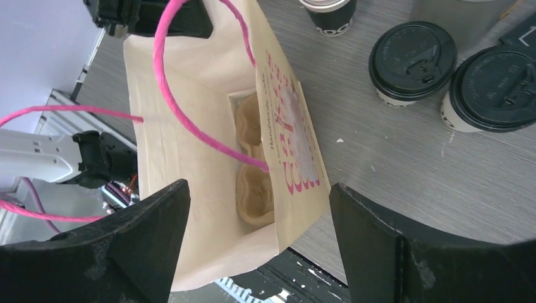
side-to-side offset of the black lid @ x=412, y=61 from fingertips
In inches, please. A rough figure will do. 7 inches to the right
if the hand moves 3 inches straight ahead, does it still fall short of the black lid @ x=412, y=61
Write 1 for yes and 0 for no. 1
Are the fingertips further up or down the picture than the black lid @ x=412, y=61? down
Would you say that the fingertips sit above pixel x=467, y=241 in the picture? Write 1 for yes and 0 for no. 1
